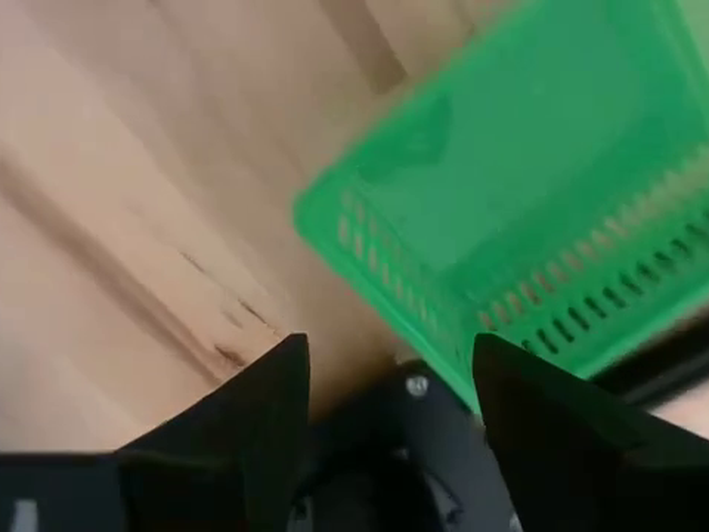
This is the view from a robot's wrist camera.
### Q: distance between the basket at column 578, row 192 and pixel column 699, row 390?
149 mm.

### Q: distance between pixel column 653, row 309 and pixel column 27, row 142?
232 mm.

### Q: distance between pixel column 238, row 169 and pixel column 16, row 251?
97 mm.

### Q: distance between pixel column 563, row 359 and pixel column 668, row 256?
57 mm.

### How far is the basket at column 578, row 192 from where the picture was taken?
205 mm.

